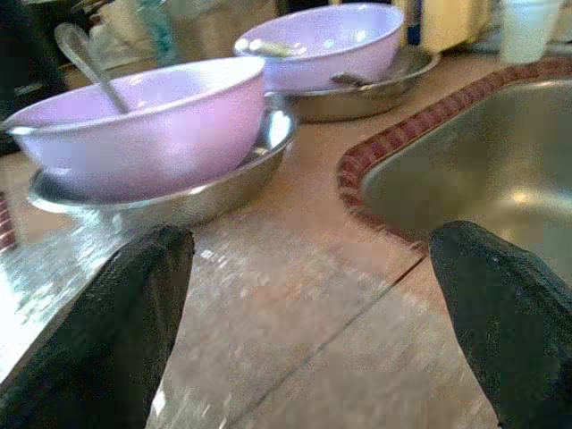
Q: What's the z-distance of the point at (139, 199) from the camera? In cm, please.
A: 18 centimeters.
Q: I want to know how far the point at (566, 46) is from the camera. In cm, please.
A: 36 centimeters.
Q: Please report the distance between the lens and the point at (101, 248). In cm, please.
A: 20 centimeters.
Q: Work out how far the point at (538, 130) is from the camera's viewpoint. In cm, please.
A: 36 centimeters.
Q: Find the depth of the point at (235, 155). In cm, please.
A: 19 centimeters.
